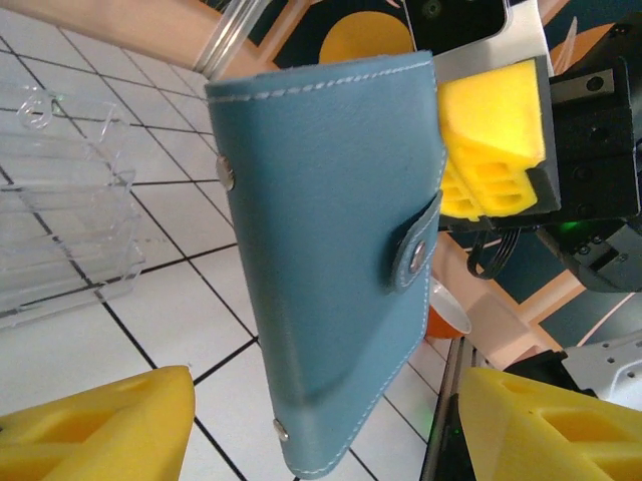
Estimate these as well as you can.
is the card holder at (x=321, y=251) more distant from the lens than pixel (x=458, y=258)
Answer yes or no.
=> no
